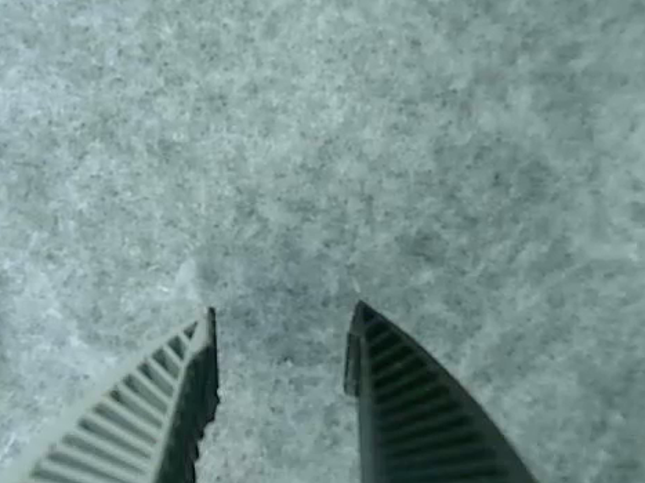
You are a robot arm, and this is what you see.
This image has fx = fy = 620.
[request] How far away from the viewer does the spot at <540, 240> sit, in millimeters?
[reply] 132 mm
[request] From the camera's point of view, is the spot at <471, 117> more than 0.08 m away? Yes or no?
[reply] yes
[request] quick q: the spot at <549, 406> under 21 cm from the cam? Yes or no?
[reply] yes
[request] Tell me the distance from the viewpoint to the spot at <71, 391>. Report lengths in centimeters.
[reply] 13.0 cm
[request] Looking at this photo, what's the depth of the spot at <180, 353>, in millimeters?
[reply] 114 mm
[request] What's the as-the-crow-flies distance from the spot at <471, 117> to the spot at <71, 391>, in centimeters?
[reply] 10.1 cm
